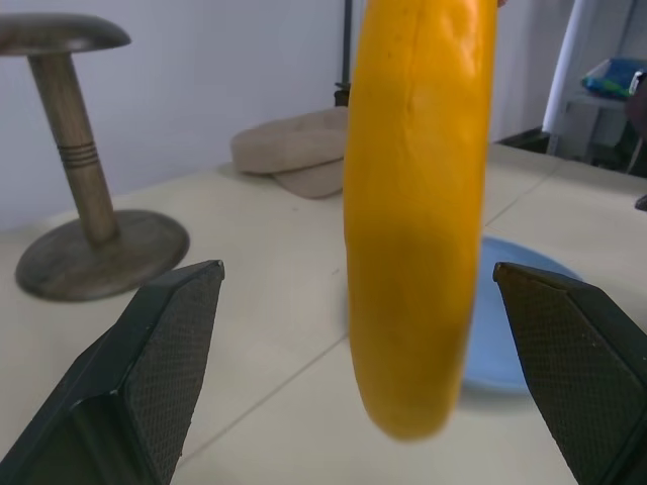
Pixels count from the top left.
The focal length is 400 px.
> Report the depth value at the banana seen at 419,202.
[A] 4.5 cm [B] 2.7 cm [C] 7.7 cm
C
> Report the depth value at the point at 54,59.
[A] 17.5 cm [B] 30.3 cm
B
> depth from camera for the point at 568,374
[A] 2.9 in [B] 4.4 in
A
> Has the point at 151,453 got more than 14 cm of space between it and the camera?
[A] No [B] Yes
A
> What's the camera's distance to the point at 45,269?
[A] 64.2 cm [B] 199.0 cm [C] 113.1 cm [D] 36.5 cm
D
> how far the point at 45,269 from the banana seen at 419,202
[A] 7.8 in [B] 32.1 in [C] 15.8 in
C
